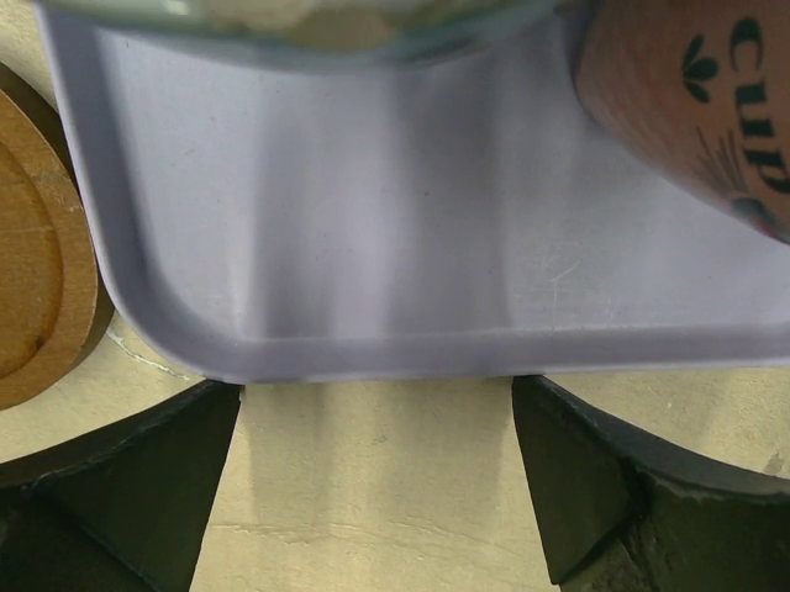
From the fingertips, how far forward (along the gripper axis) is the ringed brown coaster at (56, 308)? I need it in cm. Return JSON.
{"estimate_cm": 0.6}
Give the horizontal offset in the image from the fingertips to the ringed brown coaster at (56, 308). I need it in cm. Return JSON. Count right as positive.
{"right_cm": -8.8}
